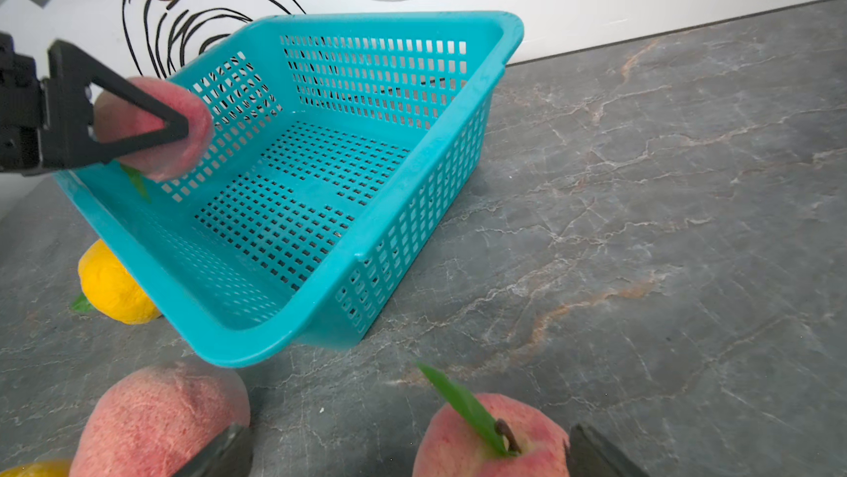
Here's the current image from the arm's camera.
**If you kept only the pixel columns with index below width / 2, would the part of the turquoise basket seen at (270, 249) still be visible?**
yes

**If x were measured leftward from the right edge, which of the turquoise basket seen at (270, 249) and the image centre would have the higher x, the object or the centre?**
the object

